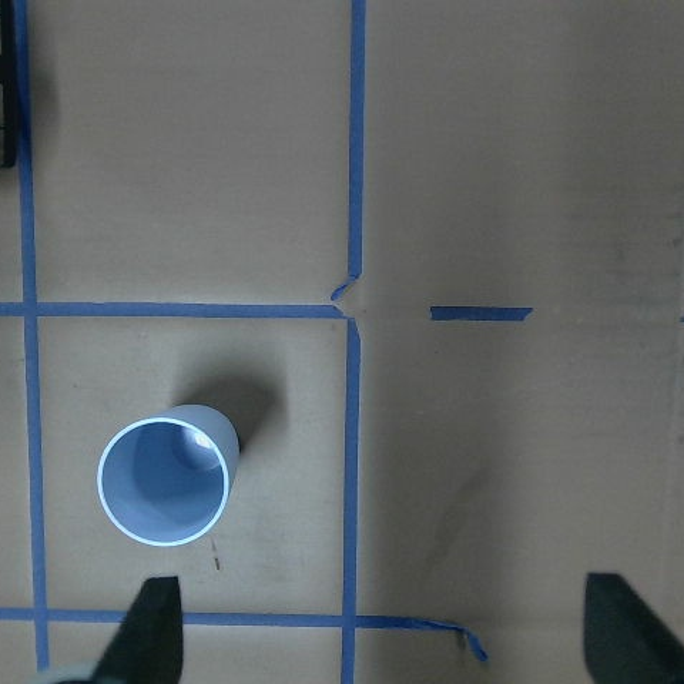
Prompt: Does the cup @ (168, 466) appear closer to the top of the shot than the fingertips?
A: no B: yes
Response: B

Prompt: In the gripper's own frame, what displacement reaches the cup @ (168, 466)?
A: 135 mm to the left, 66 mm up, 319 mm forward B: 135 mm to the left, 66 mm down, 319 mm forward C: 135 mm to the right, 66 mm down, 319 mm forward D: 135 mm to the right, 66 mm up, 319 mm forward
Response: B

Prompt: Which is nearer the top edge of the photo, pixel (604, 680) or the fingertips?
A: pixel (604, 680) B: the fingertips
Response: B

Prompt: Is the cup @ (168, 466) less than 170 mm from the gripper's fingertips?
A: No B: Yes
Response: A

